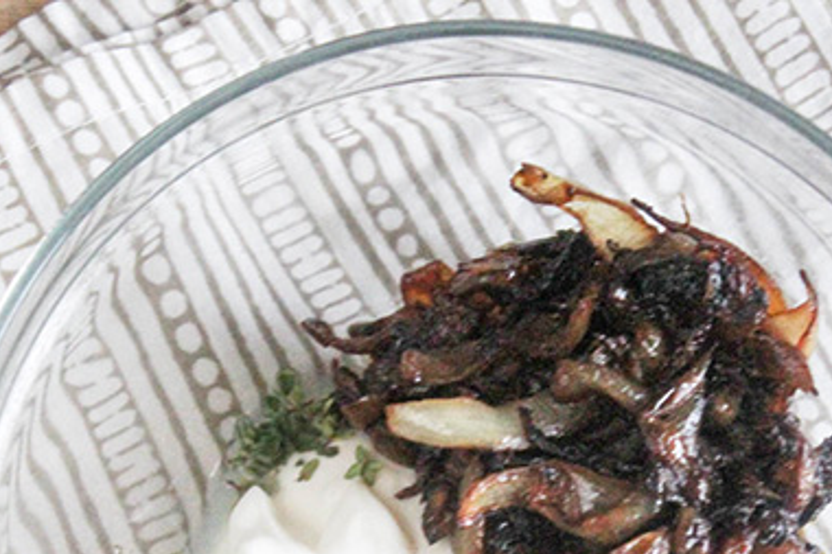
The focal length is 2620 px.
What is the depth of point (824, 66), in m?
0.549
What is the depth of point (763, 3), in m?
0.547
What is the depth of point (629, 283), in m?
0.489
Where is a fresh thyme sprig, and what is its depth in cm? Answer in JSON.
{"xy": [283, 434], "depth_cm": 52.6}
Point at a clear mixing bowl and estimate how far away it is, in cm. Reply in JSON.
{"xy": [338, 252], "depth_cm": 54.3}
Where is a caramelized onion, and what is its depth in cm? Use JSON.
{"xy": [611, 430], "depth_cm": 49.1}
